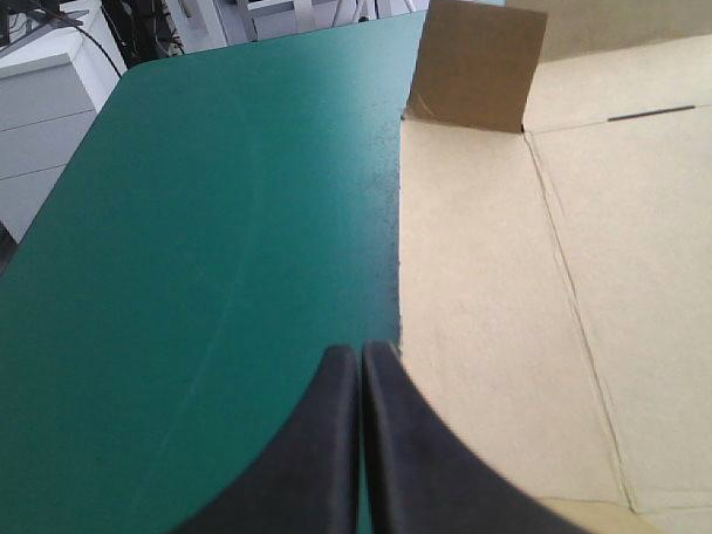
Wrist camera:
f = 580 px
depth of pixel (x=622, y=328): 32 centimetres
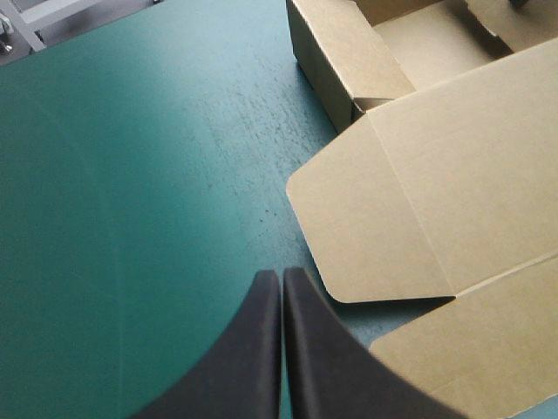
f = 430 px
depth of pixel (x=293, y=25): 52 centimetres
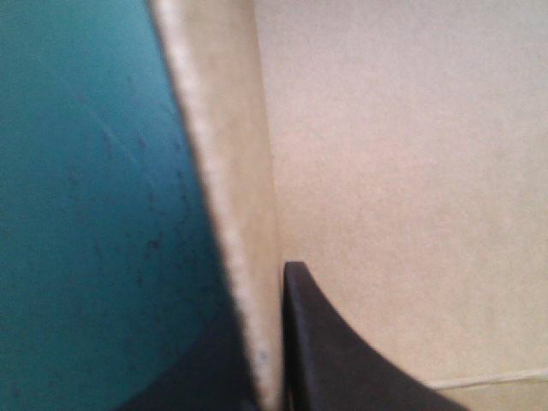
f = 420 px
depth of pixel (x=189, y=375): 7 centimetres
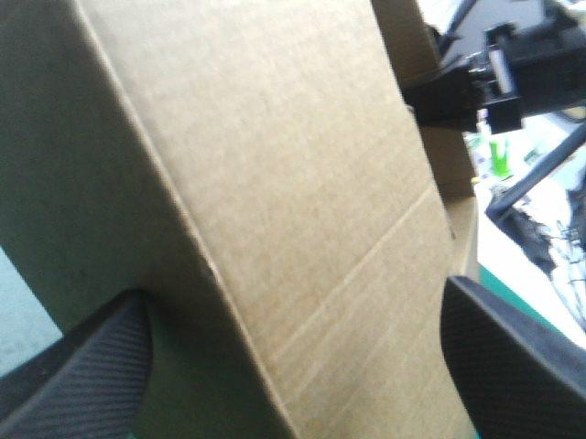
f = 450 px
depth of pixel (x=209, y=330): 11 centimetres
